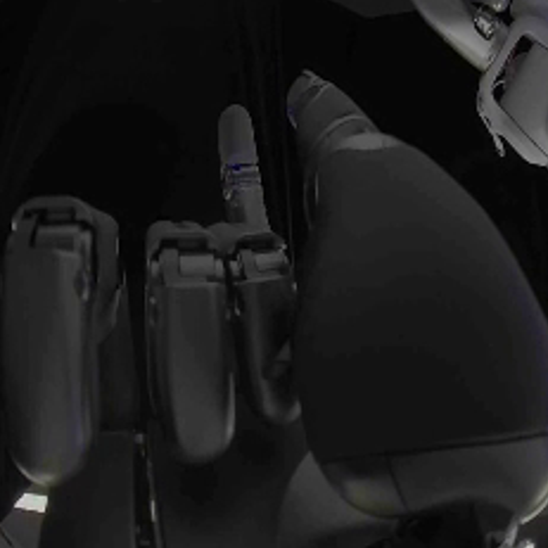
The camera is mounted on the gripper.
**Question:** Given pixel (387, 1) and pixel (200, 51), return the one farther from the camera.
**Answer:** pixel (200, 51)

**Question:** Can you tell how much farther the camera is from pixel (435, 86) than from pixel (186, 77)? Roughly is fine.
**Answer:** roughly 5 inches

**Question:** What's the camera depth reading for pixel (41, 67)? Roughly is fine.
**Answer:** roughly 23 inches

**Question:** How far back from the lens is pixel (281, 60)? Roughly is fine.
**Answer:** roughly 34 inches

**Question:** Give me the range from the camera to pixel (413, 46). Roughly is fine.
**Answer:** roughly 34 inches

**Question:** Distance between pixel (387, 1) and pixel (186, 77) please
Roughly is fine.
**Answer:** roughly 21 inches

